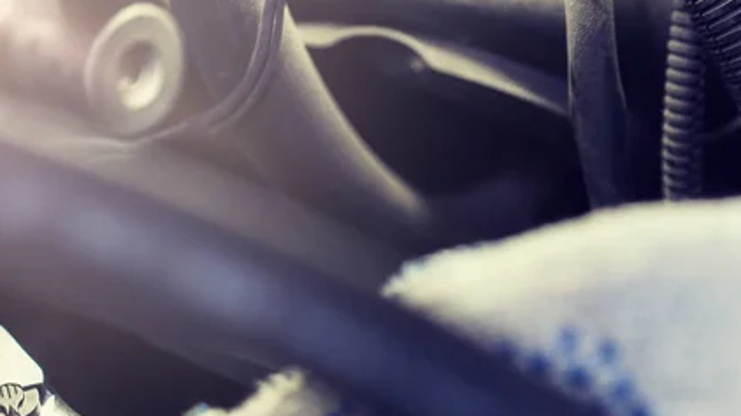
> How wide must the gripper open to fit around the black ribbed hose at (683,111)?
0.012 m
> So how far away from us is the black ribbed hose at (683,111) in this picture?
0.502 m
